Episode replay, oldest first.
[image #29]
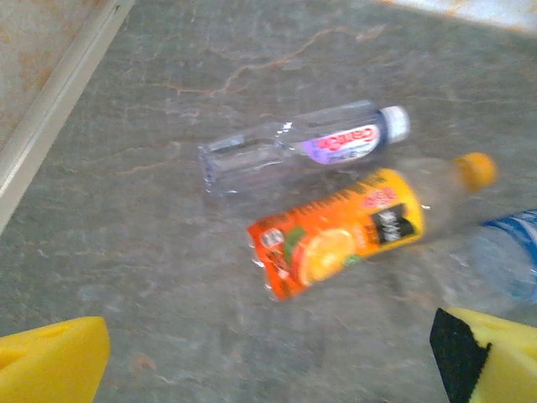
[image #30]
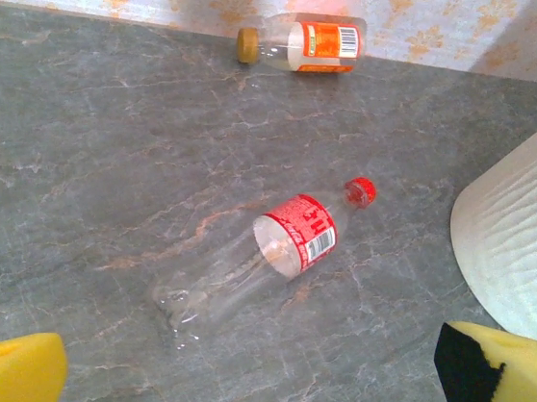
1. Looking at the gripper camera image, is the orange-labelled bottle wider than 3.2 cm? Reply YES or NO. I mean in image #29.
YES
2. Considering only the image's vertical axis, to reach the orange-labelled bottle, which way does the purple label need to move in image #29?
down
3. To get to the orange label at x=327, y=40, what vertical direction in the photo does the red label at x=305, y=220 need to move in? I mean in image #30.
up
